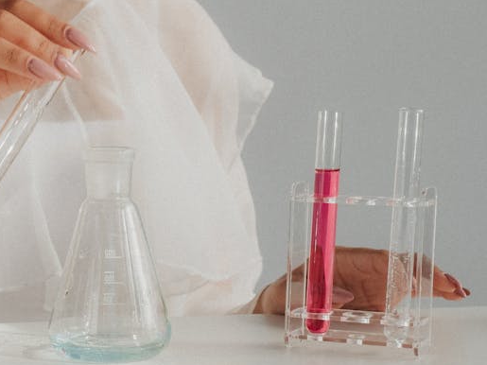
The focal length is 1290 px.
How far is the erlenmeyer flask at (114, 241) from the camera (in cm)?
106.9
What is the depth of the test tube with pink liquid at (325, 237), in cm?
117.7
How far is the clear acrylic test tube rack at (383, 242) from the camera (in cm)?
116.0
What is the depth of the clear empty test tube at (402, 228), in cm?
116.8
